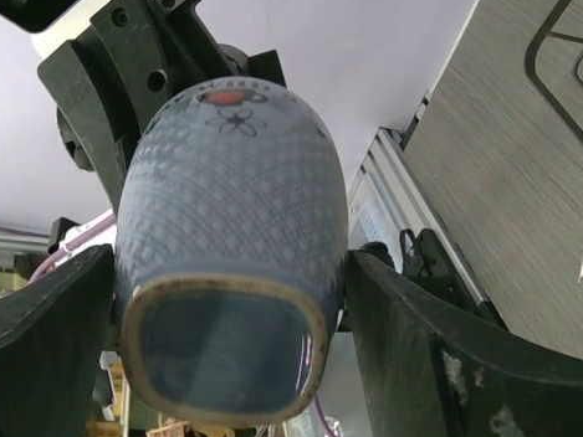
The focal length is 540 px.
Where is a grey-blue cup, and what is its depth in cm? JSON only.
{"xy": [233, 214], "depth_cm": 11.4}
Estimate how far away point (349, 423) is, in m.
0.799
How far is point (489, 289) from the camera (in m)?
0.551
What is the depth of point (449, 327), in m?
0.087
